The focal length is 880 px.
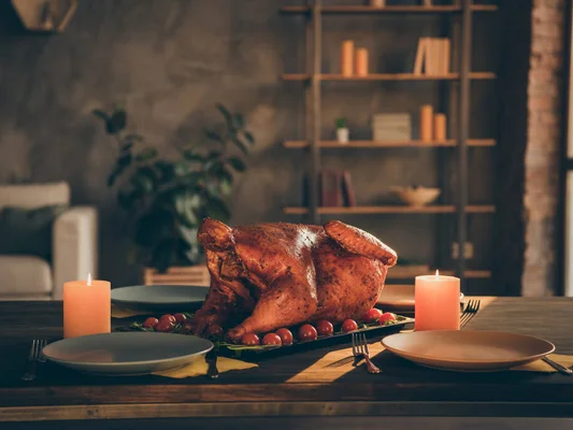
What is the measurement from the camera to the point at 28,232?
4.40 metres

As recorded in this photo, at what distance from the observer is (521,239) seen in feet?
15.5

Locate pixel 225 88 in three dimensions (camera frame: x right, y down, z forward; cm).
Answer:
(-36, -74, 513)

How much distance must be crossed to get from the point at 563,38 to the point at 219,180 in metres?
1.96

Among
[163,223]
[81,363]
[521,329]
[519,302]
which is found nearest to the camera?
[81,363]

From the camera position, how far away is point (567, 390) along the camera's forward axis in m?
1.31

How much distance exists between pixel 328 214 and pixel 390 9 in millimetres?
1237

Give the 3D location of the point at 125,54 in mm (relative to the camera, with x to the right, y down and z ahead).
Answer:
(-937, -934, 5094)

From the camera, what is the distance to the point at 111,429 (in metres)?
2.43

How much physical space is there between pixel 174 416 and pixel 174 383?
6 centimetres

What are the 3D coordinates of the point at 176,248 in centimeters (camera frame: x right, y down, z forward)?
(-57, 18, 459)

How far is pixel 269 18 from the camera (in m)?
5.10

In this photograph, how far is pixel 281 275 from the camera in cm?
159

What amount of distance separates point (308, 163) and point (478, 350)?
3705 millimetres

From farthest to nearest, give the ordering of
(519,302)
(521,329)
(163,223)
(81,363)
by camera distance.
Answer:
(163,223), (519,302), (521,329), (81,363)

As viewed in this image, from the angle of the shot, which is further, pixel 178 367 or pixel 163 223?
pixel 163 223

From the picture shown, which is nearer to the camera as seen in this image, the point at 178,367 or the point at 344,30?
the point at 178,367

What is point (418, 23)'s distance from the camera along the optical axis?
5116mm

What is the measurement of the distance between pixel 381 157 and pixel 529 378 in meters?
3.91

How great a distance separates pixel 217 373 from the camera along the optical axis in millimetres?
1348

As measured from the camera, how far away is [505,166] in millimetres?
5016

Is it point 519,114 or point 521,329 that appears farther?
point 519,114

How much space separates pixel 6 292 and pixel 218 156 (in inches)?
55.3
